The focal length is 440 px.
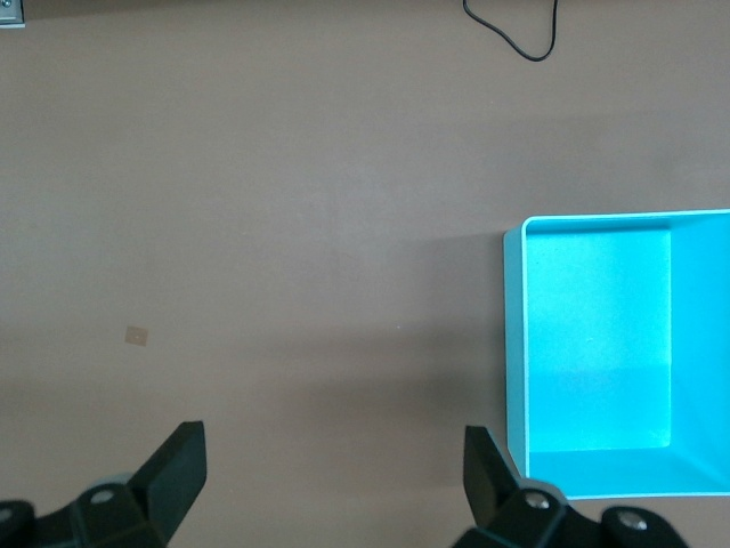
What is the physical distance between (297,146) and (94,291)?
33.2 centimetres

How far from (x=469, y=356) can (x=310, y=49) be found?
448 mm

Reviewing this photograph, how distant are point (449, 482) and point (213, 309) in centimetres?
39.0

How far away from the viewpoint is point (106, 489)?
0.357ft

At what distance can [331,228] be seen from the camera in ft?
1.888

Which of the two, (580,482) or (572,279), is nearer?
(580,482)

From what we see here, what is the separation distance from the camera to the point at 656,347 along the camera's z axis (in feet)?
1.879

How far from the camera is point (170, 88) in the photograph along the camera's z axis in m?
0.570

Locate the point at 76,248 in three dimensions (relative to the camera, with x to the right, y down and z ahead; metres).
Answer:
(-0.387, -0.036, 0.582)

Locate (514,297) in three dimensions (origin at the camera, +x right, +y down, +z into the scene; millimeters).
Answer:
(173, 25, 518)

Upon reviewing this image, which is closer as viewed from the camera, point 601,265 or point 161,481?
point 161,481

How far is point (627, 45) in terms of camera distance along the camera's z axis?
1.832 ft

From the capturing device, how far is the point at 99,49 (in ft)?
1.866

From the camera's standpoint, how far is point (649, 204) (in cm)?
56.8

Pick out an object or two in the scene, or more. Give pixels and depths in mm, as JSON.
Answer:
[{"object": "cyan bin", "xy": [513, 344], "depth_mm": 532}]

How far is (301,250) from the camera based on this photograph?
577 mm

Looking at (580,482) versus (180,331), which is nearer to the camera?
(580,482)
